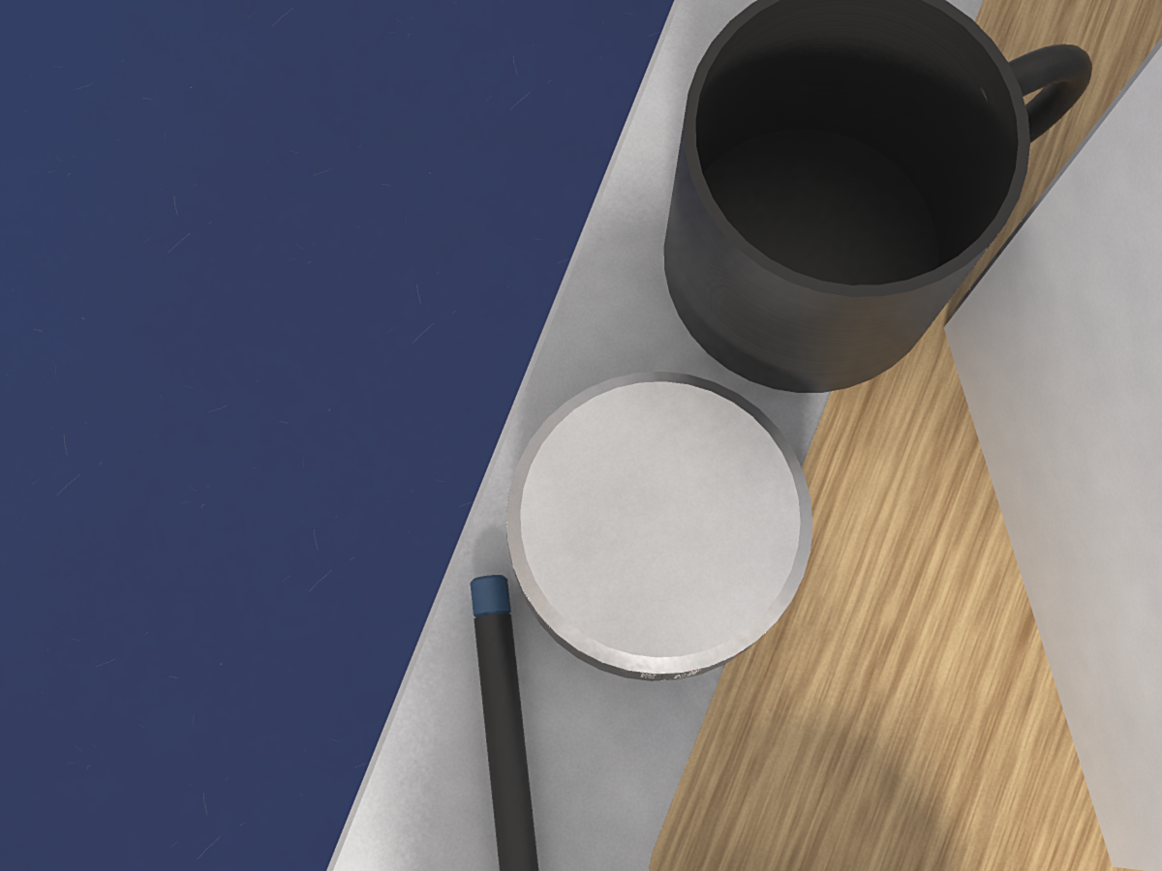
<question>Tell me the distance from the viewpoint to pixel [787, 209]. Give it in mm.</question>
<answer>494</answer>
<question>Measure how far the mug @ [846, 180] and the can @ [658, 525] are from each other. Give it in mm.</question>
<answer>132</answer>
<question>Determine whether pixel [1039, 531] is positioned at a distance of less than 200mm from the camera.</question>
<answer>no</answer>
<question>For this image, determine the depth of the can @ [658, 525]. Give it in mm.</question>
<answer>441</answer>
